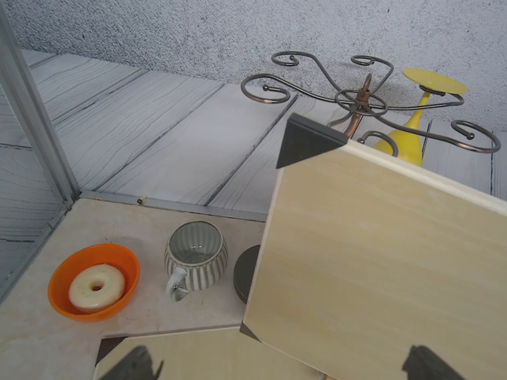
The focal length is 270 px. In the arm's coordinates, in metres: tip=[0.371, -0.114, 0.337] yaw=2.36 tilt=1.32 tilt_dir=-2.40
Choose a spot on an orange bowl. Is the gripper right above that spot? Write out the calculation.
Orange bowl: at (62, 276)
Where the gripper would land: below the picture
Gap right in the picture ≈ -0.244 m
Gap up in the picture ≈ 0.179 m
Picture right, in the arm's axes = (cos(yaw), sin(yaw)) = (cos(2.36), sin(2.36)) = (-0.710, 0.704)
Picture up, in the arm's axes = (-sin(yaw), cos(yaw)) = (-0.704, -0.710)
Move = gap right × picture right + gap up × picture up = -0.244 × (-0.710, 0.704) + 0.179 × (-0.704, -0.710) = (0.047, -0.299) m
New position = tip + move = (0.371, -0.114) + (0.047, -0.299) = (0.418, -0.413) m
Length of the move = √(0.047² + (-0.299)²) = 0.303 m
Lined up (within 0.02 m)? 0.303 ≥ 0.02, so no
